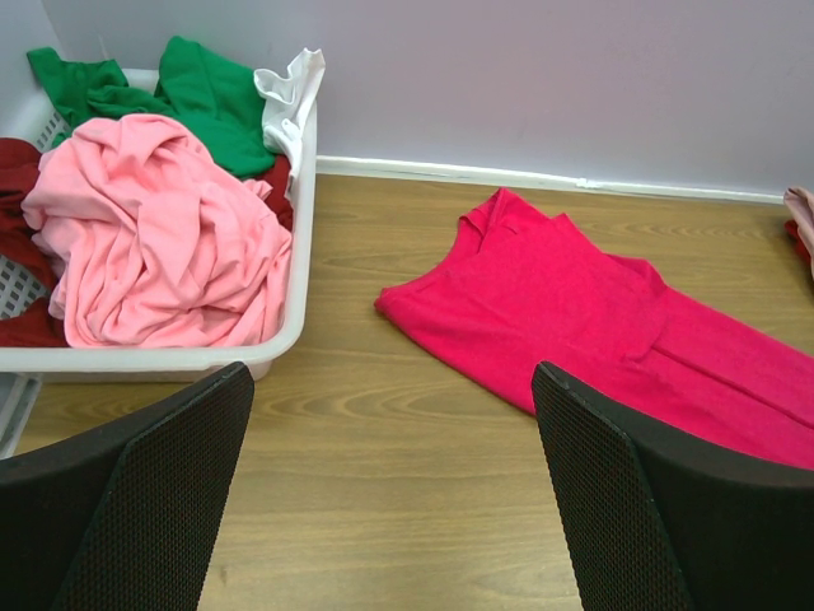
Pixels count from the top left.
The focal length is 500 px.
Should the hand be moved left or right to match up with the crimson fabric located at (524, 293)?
right
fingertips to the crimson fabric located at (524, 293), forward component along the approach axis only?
27.7 centimetres
